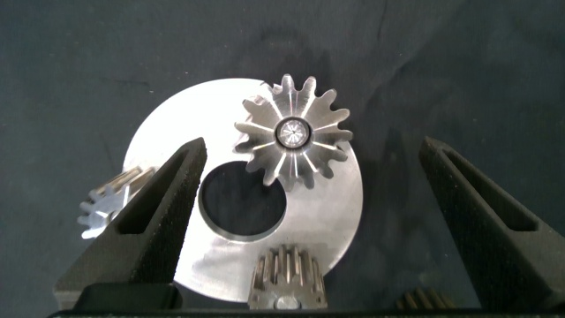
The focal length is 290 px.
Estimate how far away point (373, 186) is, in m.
0.167
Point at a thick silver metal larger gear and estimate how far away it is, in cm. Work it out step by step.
Position in the image: (295, 133)
Edges: (267, 84), (315, 172)
Span in the image = √((315 − 267)² + (172 − 84)²) = 100 px
Actual span ≈ 4.2 cm
Distance = focal length × actual span / span in the image = 290 × 4.2 / 100 = 12.2 cm
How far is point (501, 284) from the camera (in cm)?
7.7
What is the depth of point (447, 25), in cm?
14.4
